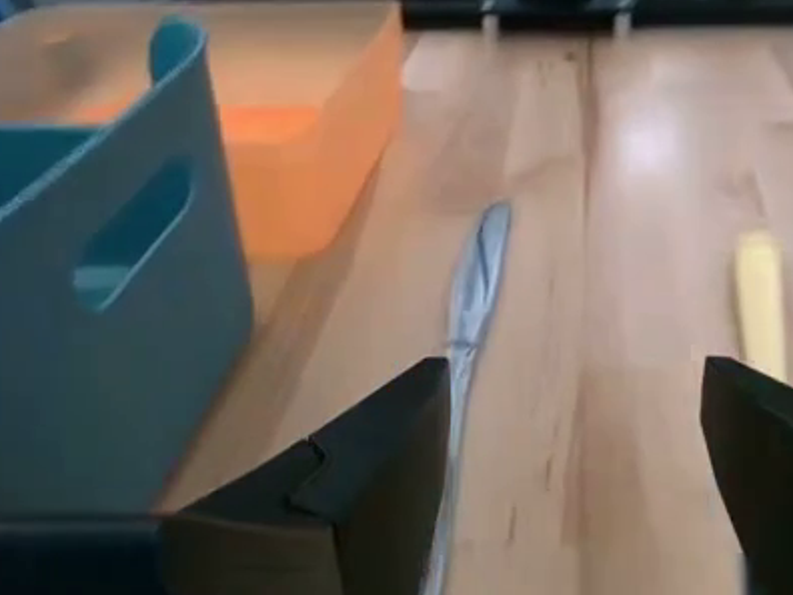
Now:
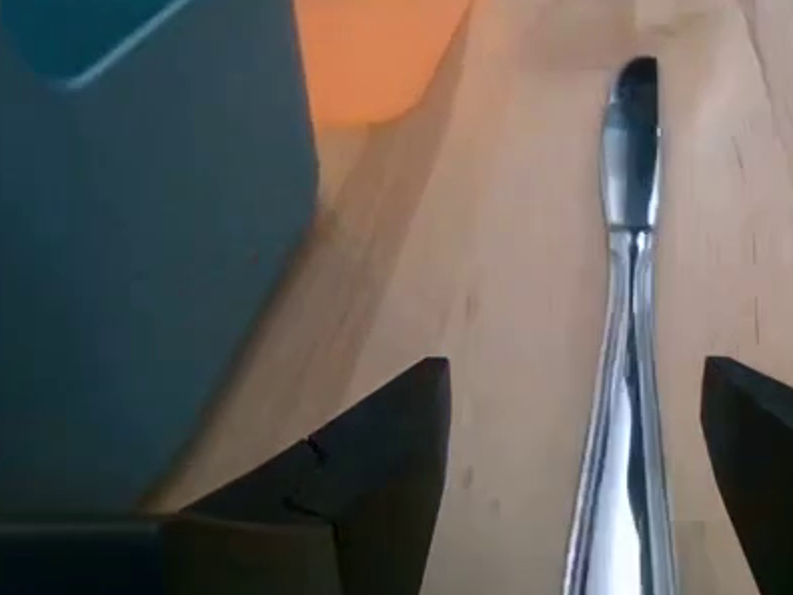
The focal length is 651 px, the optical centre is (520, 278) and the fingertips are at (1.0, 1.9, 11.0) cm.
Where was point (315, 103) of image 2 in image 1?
[255, 243]
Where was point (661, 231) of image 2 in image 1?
[485, 344]
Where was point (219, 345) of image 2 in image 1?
[179, 433]
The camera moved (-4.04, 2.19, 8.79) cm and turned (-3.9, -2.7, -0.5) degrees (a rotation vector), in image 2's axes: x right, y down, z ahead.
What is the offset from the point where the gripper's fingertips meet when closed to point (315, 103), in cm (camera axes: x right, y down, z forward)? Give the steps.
Match in image 1: (255, 243)
Lens distortion: small
Without the rotation = (255, 243) rotated by (3.9, 2.7, 0.5) degrees = (289, 197)
Disparity in y = 197 - 103 = 94 px
Pixels from centre = 197 - 278 = -81 px
Depth = (focal length * move down - pixels from centre * move ahead) / disparity = (651 * 2.19 - (-81) * 8.79) / 94 = (1425.69 - (-711.99)) / 94 = 2137.68 / 94 = 22.7 cm
Right of the camera = (x - centre x) * depth / focal length = (315 - 520) * 22.7 / 651 = -7.1 cm
Down from the camera = (y - centre y) * depth / focal length = (103 - 278) * 22.7 / 651 = -6.1 cm
Offset = (right, down, depth) - fingertips = (-7.1, -6.1, 22.7) - (1.0, 1.9, 11.0) = (-8.1, -8.0, 11.7) cm
Would closing now pinch that exact spot? no
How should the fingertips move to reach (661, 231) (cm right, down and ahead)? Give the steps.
Match in image 1: (485, 344)
Lens distortion: small
Without the rotation = (485, 344) rotated by (3.9, 2.7, 0.5) degrees = (515, 299)
Disparity in x = 515 - 661 = -146 px
Pixels from centre = 515 - 520 = -5 px
Depth = (focal length * move right - pixels from centre * move ahead) / disparity = (651 * (-4.04) - (-5) * 8.79) / (-146) = (-2630.04 - (-43.95)) / (-146) = -2586.09 / (-146) = 17.7 cm
Right of the camera = (x - centre x) * depth / focal length = (661 - 520) * 17.7 / 651 = 3.8 cm
Down from the camera = (y - centre y) * depth / focal length = (231 - 278) * 17.7 / 651 = -1.3 cm
Offset = (right, down, depth) - fingertips = (3.8, -1.3, 17.7) - (1.0, 1.9, 11.0) = (2.8, -3.2, 6.7) cm
Would closing now pinch that exact spot? no
